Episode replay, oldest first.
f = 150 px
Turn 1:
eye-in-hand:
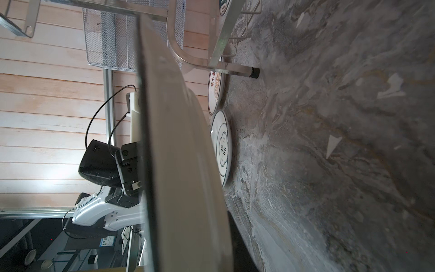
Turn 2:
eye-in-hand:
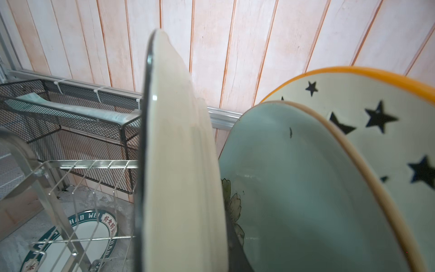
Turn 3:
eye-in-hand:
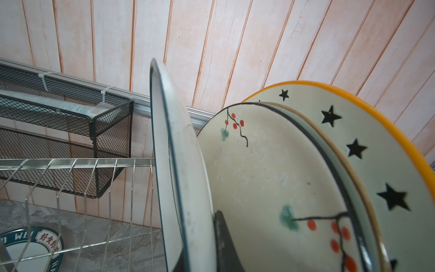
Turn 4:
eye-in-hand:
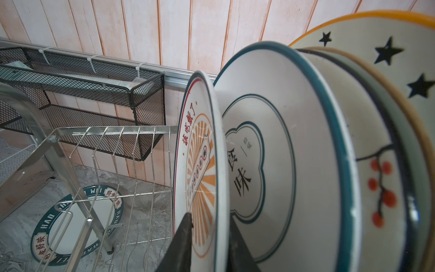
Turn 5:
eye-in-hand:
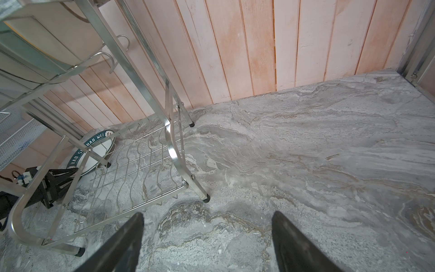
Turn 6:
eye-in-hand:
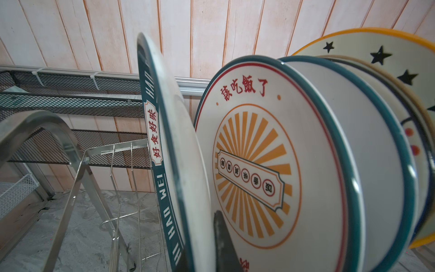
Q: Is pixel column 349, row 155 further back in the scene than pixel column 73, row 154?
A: No.
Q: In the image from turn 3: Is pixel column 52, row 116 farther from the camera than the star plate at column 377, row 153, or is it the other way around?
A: pixel column 52, row 116
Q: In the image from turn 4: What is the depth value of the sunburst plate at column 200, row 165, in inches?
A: 5.3
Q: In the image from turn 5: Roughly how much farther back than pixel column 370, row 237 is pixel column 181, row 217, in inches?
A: 4.4
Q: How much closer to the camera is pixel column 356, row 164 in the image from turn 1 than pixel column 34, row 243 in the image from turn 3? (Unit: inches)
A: 10.7
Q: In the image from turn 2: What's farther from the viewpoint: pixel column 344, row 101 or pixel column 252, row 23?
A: pixel column 252, row 23
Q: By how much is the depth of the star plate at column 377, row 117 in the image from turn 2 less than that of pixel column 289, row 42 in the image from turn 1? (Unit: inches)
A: 4.0
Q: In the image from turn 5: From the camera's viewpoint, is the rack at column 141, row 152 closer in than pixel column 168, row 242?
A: No.
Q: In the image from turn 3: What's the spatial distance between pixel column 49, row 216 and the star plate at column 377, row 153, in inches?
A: 27.6
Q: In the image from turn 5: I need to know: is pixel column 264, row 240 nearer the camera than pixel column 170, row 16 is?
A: Yes.
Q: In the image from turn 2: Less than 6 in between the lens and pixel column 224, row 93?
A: No.
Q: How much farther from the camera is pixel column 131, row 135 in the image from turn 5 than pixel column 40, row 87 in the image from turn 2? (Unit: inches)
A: 8.6
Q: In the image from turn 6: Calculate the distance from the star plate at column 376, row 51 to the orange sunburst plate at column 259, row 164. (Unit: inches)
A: 5.9
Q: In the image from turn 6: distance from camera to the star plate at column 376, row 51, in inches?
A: 5.6
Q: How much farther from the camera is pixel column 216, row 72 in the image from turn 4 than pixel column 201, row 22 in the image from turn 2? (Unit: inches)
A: 2.4
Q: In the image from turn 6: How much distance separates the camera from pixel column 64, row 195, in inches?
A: 20.8
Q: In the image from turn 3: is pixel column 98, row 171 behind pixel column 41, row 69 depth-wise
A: No.
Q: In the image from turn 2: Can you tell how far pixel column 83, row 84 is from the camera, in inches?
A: 15.0
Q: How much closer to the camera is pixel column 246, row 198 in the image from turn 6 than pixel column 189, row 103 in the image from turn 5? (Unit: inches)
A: 15.8
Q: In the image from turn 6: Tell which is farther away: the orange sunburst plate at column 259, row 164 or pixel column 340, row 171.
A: orange sunburst plate at column 259, row 164
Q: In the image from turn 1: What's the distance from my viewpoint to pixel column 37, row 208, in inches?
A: 27.6
